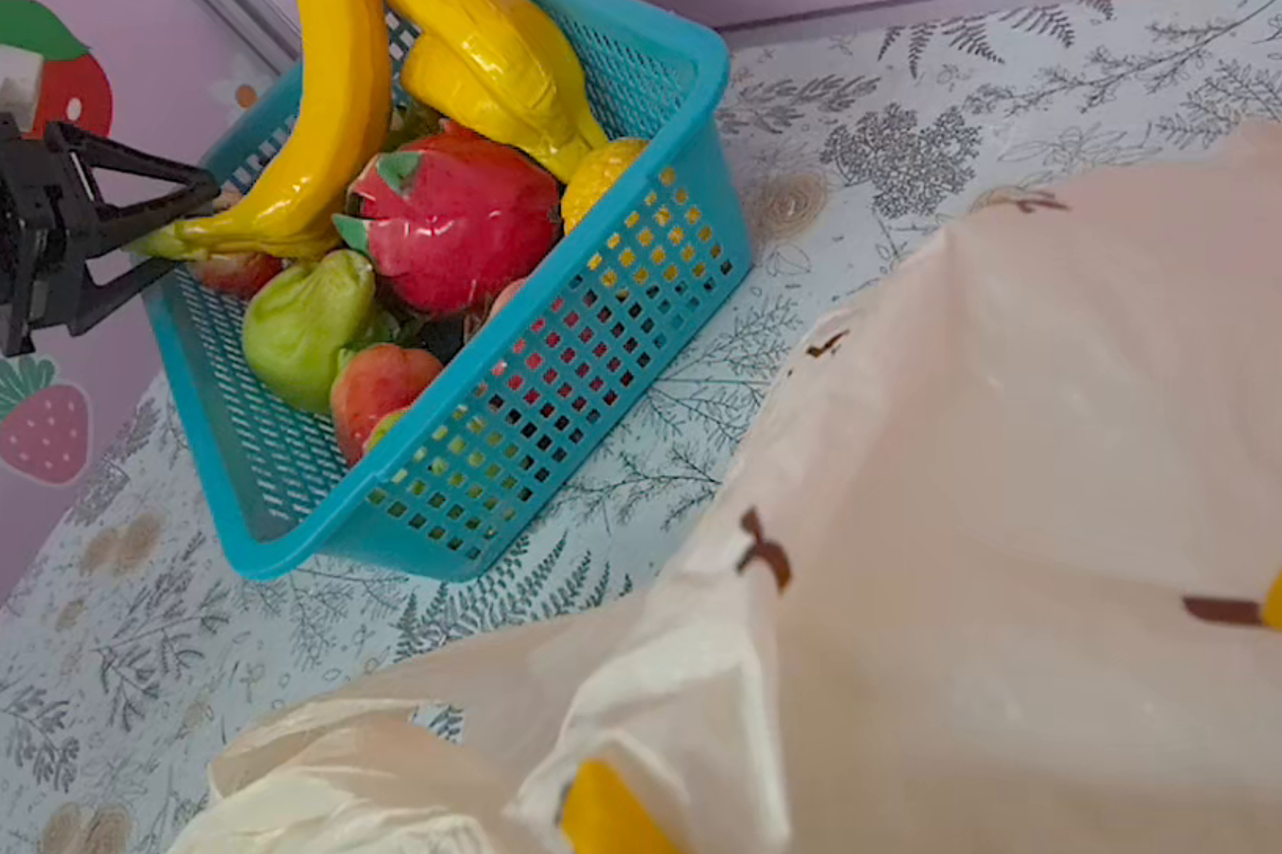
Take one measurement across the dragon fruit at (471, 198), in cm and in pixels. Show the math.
Real size ≈ 8.7 cm
Opposite edges: (382, 278), (521, 154)
Apparent size = √((521 − 382)² + (278 − 154)²) = 186 px
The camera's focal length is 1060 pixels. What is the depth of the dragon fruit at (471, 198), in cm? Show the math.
Depth = focal length × real size / apparent size = 1060 × 8.7 / 186 = 49.6 cm
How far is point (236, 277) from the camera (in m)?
0.595
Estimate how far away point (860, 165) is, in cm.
48.7
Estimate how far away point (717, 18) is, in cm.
64.5
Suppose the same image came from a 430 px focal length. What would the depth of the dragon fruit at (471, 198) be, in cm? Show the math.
Depth = focal length × real size / apparent size = 430 × 8.7 / 186 = 20.1 cm
